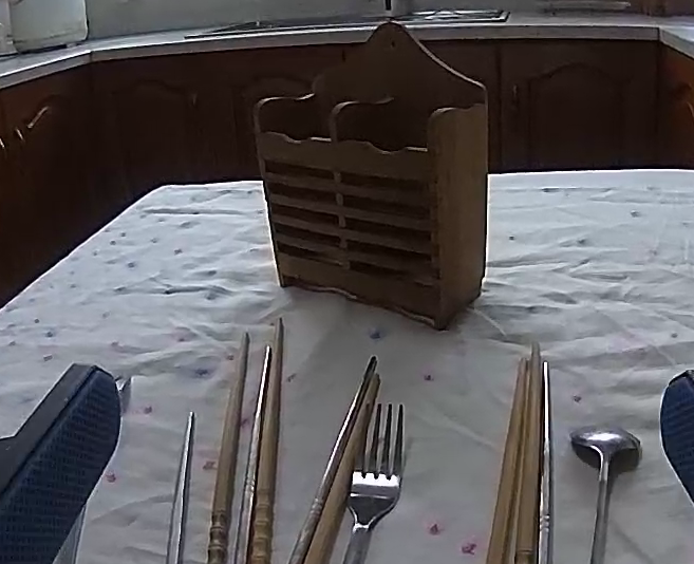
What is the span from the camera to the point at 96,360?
37.0cm

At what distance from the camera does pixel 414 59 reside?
1.268 feet

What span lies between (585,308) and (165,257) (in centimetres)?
31.5

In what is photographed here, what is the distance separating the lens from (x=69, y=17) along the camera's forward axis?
5.446 feet

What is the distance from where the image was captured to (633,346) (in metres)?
0.334

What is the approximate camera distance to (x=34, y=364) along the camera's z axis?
1.201 feet

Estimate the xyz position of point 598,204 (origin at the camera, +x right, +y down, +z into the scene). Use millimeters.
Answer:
(214, -62, 522)

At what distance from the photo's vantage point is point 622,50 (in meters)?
1.130

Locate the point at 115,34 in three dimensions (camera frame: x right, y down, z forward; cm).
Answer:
(-76.6, -77.8, 190.9)

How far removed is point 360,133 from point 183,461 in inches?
8.40

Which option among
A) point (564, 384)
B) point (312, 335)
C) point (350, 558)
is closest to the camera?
point (350, 558)

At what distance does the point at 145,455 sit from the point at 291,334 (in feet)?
0.412

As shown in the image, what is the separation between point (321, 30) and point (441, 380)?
1.164 m

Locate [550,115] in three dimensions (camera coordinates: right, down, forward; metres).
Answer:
(0.407, -0.326, 1.222)

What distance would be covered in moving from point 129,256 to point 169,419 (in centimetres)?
22.5

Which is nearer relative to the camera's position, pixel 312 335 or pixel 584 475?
pixel 584 475

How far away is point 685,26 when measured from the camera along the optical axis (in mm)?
1073

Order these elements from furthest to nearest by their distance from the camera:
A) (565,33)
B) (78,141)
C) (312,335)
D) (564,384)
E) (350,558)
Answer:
1. (78,141)
2. (565,33)
3. (312,335)
4. (564,384)
5. (350,558)

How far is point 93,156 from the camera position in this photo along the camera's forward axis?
156.5 centimetres

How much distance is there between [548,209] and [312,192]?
225mm

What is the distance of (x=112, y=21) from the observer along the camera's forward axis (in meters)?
1.896

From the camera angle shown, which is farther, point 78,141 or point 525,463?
point 78,141

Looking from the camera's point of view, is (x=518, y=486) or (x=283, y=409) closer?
(x=518, y=486)
